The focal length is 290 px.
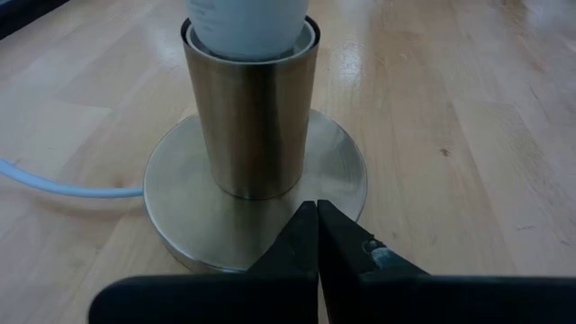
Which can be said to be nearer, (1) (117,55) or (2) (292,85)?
(2) (292,85)

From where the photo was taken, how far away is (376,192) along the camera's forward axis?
14.6 cm

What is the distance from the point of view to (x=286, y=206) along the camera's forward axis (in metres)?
0.124

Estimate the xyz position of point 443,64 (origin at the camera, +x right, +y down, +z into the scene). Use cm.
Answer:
(12.3, -8.1, 23.3)

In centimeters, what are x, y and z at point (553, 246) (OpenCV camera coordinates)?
(12.0, 3.7, 13.2)

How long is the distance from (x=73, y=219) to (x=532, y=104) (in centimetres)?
28.5

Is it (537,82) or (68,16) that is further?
(68,16)

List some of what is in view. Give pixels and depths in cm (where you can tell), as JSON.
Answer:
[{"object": "white cord", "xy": [54, 184]}, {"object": "metal socket tube", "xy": [250, 118], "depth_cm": 9.1}]

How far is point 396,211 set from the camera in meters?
0.139

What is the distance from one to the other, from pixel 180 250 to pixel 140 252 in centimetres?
2.3

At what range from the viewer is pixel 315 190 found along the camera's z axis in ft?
0.427

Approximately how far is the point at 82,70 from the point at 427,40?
0.278 meters

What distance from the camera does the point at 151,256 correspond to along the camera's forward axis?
0.118 meters

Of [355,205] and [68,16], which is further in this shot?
[68,16]

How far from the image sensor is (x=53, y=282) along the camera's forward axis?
0.357 feet

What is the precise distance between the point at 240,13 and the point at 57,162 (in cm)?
13.6

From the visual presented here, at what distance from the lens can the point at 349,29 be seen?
265mm

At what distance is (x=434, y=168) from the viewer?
0.159 metres
